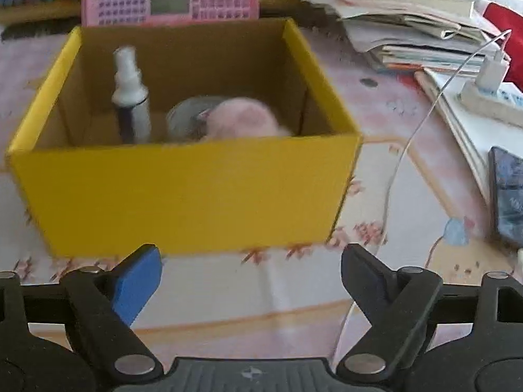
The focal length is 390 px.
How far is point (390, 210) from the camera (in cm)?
36.5
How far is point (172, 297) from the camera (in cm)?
28.4
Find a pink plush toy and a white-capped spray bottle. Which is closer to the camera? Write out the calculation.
Pink plush toy: pixel (240, 117), depth ≈ 28.8 cm
White-capped spray bottle: pixel (129, 98), depth ≈ 34.8 cm
Compare the depths: 28.8 < 34.8
Closer: pink plush toy
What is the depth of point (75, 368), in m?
0.051
